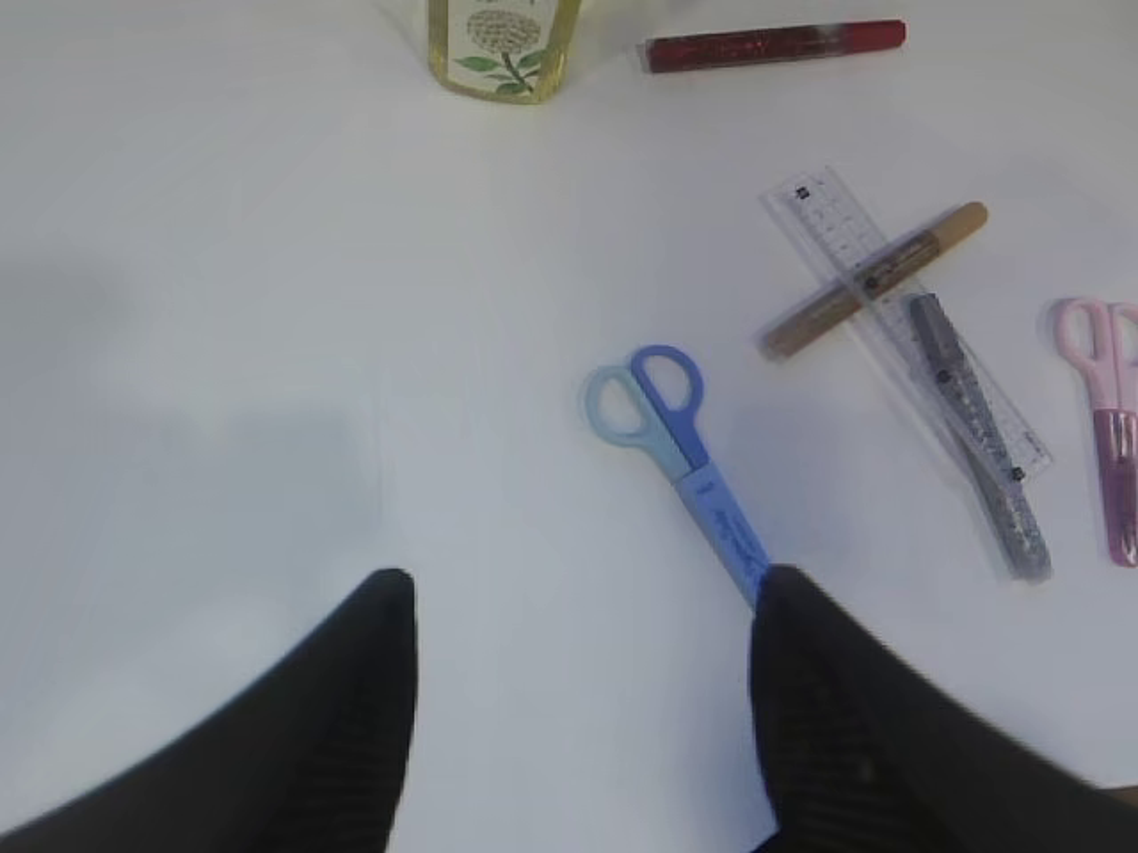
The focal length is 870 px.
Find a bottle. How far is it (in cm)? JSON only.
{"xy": [495, 48], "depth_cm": 35.5}
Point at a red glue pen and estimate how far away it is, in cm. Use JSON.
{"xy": [831, 39], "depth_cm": 41.9}
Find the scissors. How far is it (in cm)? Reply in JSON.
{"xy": [665, 436], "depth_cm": 35.5}
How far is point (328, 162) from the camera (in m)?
0.37
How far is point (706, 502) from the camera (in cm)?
35.0
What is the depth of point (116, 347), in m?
0.33
